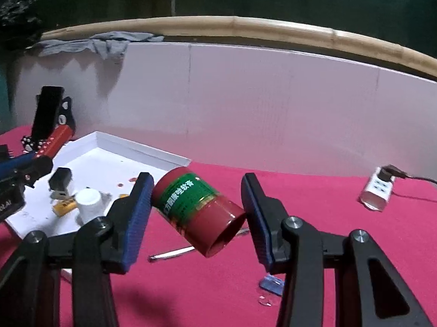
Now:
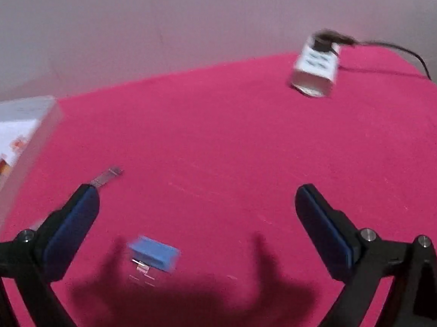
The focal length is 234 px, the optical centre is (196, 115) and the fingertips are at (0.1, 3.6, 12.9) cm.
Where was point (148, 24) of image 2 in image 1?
[275, 129]
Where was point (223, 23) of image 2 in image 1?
[325, 145]
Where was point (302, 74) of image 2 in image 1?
[368, 194]
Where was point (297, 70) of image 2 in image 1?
[366, 191]
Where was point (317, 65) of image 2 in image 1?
[379, 189]
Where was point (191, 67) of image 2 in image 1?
[292, 170]
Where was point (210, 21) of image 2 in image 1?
[316, 140]
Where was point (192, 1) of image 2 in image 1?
[310, 123]
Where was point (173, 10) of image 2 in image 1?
[295, 124]
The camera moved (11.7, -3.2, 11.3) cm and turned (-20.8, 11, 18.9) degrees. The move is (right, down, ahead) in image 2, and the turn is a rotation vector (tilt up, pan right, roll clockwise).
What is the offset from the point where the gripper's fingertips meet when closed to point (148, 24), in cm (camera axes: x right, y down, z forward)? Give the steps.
In image 1: (275, 129)
Lens distortion: too large to triangulate
Estimated depth ≈ 32.0 cm
Right of the camera ≈ -7.2 cm
Down from the camera ≈ -13.4 cm
From the fingertips = (right, down, depth) - fingertips = (-7.2, -13.4, 32.0) - (0.1, 3.6, 12.9) = (-7.3, -17.0, 19.1) cm
Between the fingers? no
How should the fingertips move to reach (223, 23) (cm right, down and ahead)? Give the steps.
In image 1: (325, 145)
Lens distortion: too large to triangulate
Estimated depth ≈ 33.0 cm
Right of the camera ≈ 4.0 cm
Down from the camera ≈ -13.9 cm
From the fingertips = (right, down, depth) - fingertips = (4.0, -13.9, 33.0) - (0.1, 3.6, 12.9) = (3.9, -17.5, 20.1) cm
Between the fingers? no
